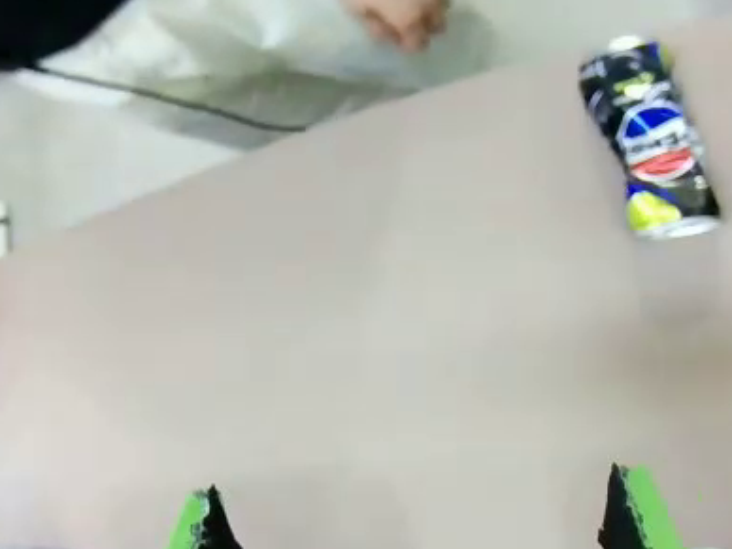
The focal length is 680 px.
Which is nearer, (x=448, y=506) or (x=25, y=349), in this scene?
(x=448, y=506)

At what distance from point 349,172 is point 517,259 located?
5.82 inches

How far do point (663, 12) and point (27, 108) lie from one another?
1993 millimetres

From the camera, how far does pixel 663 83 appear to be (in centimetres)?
36.9

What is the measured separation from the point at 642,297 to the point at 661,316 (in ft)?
0.054

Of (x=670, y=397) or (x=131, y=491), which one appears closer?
(x=670, y=397)

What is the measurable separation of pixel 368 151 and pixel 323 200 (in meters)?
0.052

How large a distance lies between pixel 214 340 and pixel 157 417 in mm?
107

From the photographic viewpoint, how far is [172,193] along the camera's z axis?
0.616 meters

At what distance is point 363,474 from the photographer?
1.617 feet

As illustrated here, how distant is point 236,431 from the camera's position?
56.0 cm

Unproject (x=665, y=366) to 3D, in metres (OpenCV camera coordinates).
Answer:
(0.179, 0.053, 0.385)

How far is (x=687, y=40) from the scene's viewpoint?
385 mm

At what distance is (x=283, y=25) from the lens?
532mm

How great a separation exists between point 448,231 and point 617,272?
0.394 feet

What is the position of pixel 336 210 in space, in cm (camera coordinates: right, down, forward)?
(-2.2, -4.8, 51.6)

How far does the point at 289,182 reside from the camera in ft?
1.778

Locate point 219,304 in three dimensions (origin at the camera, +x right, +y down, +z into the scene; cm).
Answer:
(-12.4, 2.5, 57.6)

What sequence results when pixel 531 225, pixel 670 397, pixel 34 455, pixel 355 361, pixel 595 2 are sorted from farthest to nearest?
1. pixel 595 2
2. pixel 34 455
3. pixel 355 361
4. pixel 531 225
5. pixel 670 397

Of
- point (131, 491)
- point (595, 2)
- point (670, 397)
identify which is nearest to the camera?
point (670, 397)

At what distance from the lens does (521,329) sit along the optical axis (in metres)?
0.435

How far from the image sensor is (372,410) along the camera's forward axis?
0.492 m

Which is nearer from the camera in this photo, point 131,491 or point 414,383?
point 414,383
